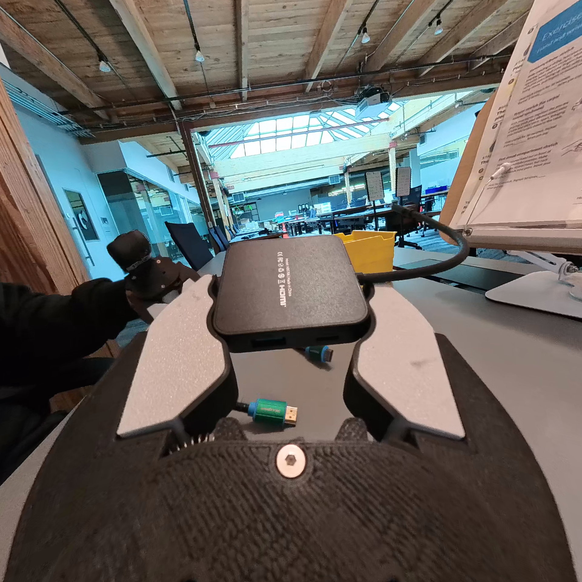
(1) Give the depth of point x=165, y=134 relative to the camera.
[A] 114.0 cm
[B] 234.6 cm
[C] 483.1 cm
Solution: C
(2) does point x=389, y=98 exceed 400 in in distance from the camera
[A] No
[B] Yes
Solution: A
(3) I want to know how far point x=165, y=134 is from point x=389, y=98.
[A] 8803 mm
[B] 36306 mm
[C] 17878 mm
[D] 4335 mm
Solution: D
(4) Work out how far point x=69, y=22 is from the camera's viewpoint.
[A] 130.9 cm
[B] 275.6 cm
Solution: B
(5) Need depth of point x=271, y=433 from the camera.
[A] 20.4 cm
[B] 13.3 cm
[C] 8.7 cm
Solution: A
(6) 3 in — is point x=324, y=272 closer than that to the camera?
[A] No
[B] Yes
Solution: A
